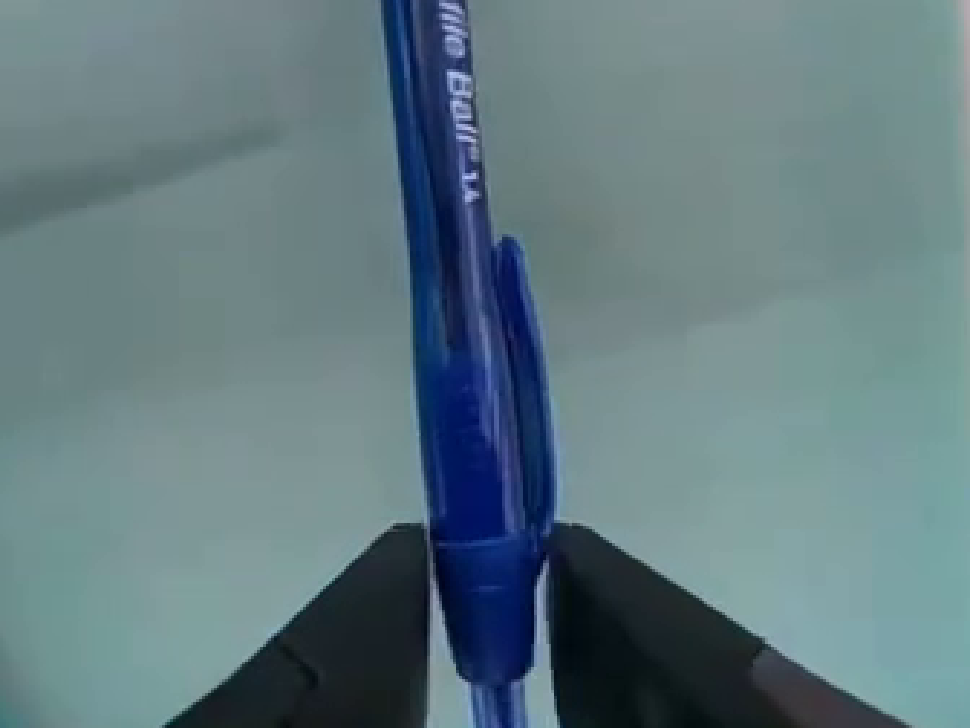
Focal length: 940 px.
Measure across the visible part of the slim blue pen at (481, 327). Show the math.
True span ≈ 1.4 cm
Edges: (414, 334), (535, 322)
Apparent span = √((535 - 414)² + (334 - 322)²) = 122 px
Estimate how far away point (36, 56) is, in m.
0.12
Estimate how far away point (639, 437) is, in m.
0.15
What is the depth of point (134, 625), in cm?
16.0
